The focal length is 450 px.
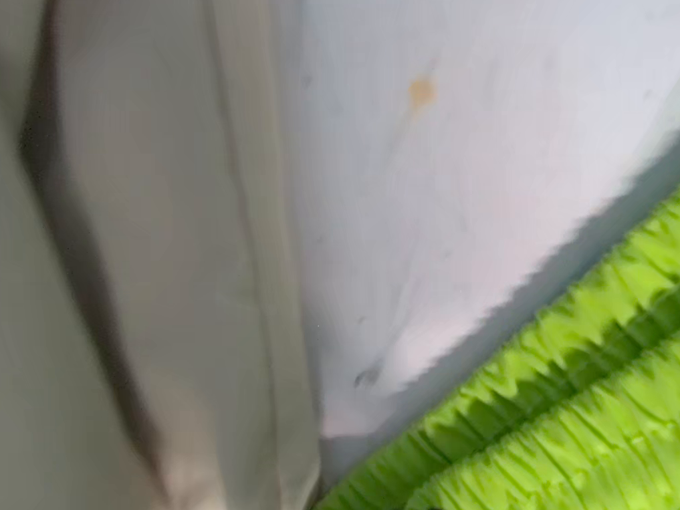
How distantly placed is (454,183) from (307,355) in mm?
49

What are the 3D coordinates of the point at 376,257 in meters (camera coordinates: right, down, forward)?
(0.009, 0.001, 0.098)

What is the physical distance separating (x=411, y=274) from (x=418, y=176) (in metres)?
0.020

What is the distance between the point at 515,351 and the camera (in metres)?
0.089

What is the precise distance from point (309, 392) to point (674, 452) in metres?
0.076

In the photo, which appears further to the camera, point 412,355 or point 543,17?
point 412,355

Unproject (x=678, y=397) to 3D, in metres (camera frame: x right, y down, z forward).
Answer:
(0.064, 0.025, 0.075)

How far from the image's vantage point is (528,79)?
0.083 metres

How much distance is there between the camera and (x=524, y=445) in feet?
0.280

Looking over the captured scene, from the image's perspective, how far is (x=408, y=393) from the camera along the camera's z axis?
104 mm

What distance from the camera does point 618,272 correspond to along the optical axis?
0.080 metres

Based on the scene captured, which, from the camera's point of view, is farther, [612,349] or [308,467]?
[308,467]

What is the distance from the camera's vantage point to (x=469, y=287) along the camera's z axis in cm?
9.5

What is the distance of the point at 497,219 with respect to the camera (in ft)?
0.296

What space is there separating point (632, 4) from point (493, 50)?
0.086 feet

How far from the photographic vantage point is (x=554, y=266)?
9.0cm

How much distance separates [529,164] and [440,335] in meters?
0.040

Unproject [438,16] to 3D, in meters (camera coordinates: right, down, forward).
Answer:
(0.019, -0.042, 0.084)

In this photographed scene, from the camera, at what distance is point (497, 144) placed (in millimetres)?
87
